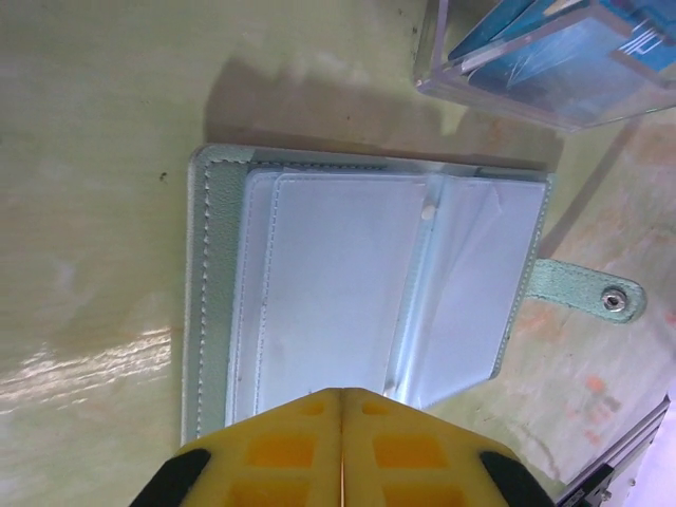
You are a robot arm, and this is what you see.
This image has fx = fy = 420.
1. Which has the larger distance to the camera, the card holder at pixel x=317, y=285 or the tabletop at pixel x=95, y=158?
the card holder
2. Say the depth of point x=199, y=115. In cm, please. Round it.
approx. 9cm
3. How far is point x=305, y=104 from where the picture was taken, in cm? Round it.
approx. 10cm
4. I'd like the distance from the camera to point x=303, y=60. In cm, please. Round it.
approx. 10cm
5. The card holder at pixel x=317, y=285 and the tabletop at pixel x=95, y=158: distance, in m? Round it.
approx. 0.06m
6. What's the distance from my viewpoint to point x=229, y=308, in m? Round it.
approx. 0.10m
